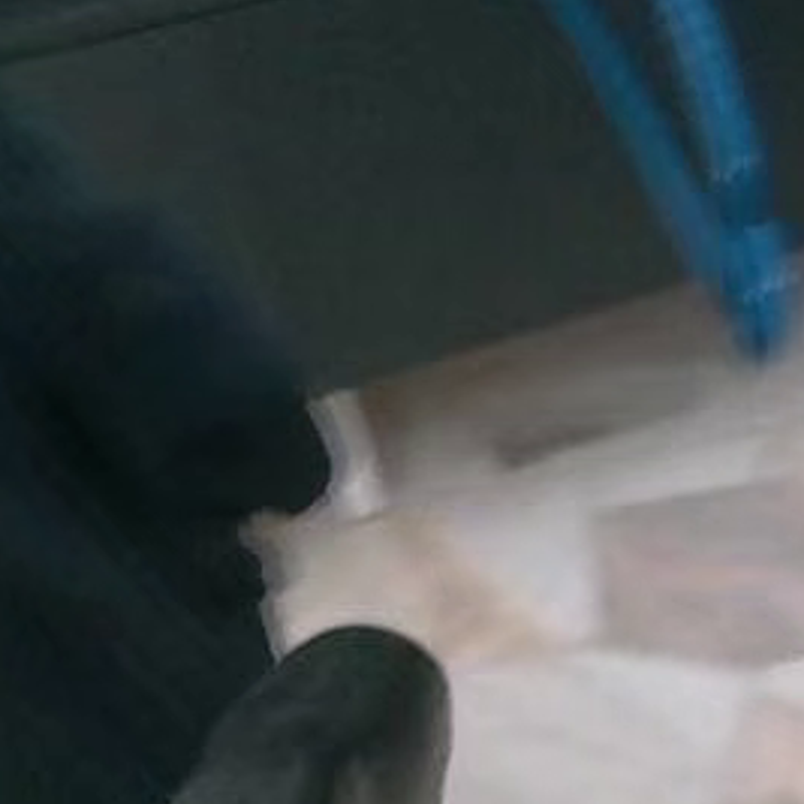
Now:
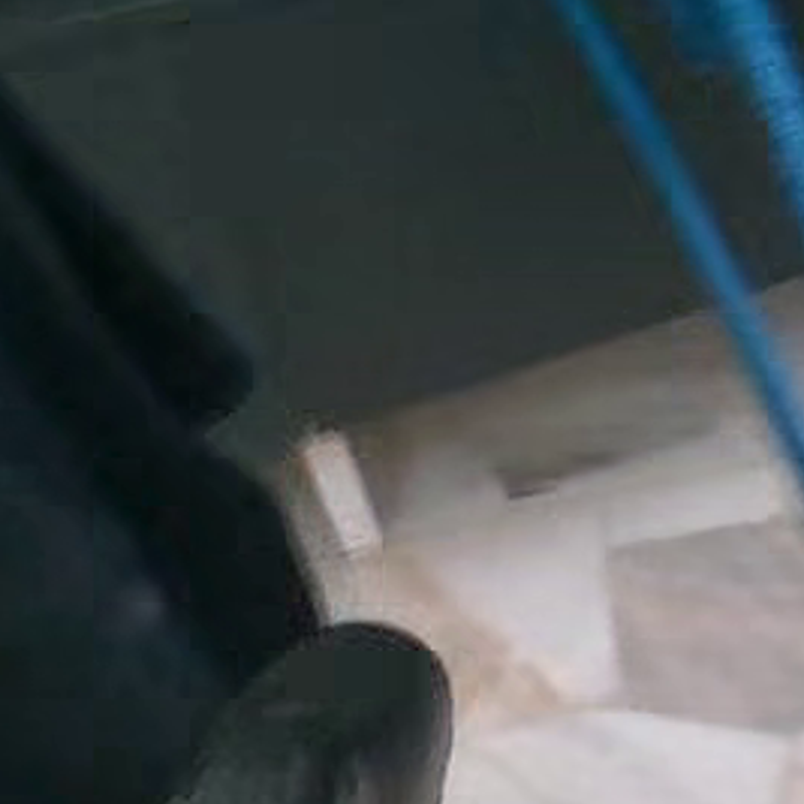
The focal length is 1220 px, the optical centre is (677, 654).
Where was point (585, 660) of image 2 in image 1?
[570, 607]
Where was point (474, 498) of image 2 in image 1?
[472, 467]
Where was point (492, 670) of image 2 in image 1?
[485, 616]
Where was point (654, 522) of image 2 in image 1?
[636, 488]
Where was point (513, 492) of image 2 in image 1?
[509, 462]
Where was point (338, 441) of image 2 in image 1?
[347, 405]
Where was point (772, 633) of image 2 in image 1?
[741, 583]
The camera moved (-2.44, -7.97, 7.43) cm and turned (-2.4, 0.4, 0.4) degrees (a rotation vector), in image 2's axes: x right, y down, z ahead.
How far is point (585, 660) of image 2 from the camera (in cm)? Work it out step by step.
In image 1: (570, 607)
Lens distortion: small
Without the rotation = (570, 607) rotated by (2.4, -0.4, -0.4) degrees = (561, 556)
Shift in y = 556 − 660 = -104 px
Pixels from centre = 556 − 654 = -98 px
Depth = (focal length × move down − pixels from centre × move ahead) / shift = (1220 × (-7.97) − (-98) × 7.43) / (-104) = (-9723.4 − (-728.14)) / (-104) = -8995.26 / (-104) = 86.5 cm
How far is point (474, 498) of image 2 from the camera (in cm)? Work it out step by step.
In image 1: (472, 467)
Lens distortion: small
Without the rotation = (472, 467) rotated by (2.4, -0.4, -0.4) degrees = (460, 416)
Shift in y = 416 − 498 = -82 px
Pixels from centre = 416 − 654 = -238 px
Depth = (focal length × move down − pixels from centre × move ahead) / shift = (1220 × (-7.97) − (-238) × 7.43) / (-82) = (-9723.4 − (-1768.34)) / (-82) = -7955.06 / (-82) = 97.0 cm
